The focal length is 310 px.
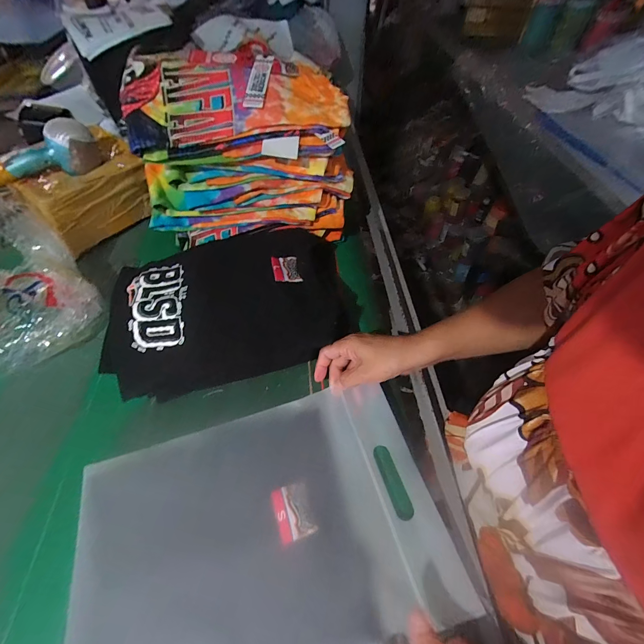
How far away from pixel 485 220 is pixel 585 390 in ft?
6.020

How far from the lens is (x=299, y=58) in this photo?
91.0 centimetres

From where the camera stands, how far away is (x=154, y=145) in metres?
0.395

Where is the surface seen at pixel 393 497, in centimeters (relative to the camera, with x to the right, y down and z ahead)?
(7.9, 19.3, 33.5)

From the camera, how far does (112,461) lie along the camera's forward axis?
0.359 meters

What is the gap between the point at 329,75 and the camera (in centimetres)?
101.6

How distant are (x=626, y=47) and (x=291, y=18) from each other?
112.0cm

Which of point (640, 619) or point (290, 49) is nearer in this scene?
point (640, 619)

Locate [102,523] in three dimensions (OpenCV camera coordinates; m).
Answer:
(-0.231, 0.212, 0.321)

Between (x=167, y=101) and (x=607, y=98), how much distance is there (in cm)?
119.4

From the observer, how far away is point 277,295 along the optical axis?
486 mm

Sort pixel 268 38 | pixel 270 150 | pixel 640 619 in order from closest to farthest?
pixel 640 619 < pixel 270 150 < pixel 268 38

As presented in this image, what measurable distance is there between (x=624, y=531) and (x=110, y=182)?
0.776m

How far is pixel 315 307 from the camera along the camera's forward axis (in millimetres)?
490

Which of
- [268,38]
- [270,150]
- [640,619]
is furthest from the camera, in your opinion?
[268,38]

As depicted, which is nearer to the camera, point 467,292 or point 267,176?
point 267,176

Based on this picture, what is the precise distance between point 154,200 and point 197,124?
0.135 m

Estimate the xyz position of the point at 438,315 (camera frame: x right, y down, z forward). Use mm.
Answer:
(632, -35, 1659)

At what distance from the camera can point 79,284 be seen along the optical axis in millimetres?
484

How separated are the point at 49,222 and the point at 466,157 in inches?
83.23

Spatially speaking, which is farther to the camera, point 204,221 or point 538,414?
point 204,221

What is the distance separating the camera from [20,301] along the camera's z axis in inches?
18.79

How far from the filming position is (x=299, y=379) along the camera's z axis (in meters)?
0.422
